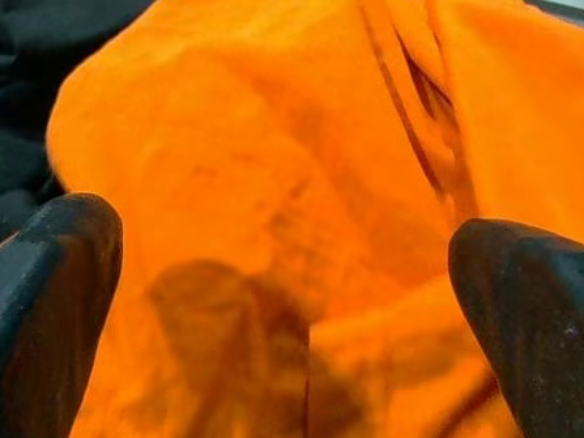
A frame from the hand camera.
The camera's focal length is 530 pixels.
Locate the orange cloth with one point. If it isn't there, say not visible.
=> (277, 187)
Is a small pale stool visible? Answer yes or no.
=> No
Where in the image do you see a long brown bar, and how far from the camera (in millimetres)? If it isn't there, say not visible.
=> not visible
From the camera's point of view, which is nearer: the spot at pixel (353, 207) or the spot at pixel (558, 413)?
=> The spot at pixel (558, 413)
